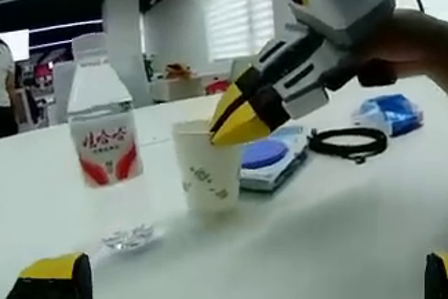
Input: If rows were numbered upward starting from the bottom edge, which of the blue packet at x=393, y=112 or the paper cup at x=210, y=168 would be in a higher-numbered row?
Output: The blue packet.
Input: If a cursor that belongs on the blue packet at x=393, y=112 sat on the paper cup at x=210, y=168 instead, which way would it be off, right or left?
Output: Left.
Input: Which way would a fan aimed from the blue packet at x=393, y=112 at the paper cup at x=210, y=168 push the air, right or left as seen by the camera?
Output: Left.
